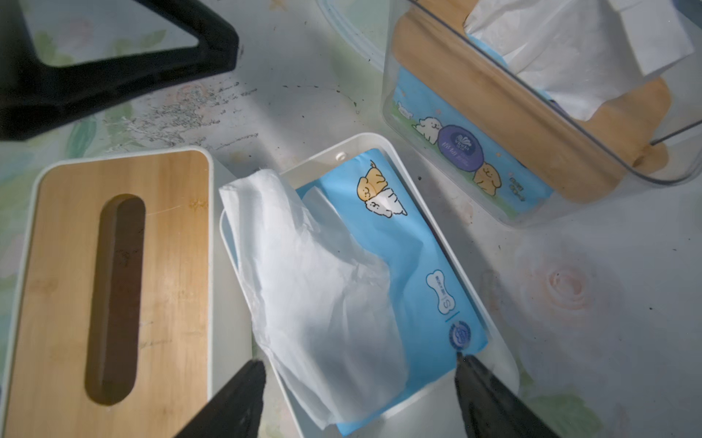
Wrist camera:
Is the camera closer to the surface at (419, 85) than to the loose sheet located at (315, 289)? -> No
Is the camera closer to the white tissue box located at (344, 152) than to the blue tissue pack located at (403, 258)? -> No
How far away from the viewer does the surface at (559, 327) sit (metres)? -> 0.205
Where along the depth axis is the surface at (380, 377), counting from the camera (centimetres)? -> 12.6
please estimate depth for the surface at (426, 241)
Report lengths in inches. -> 5.8
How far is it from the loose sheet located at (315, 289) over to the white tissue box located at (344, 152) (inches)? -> 3.6
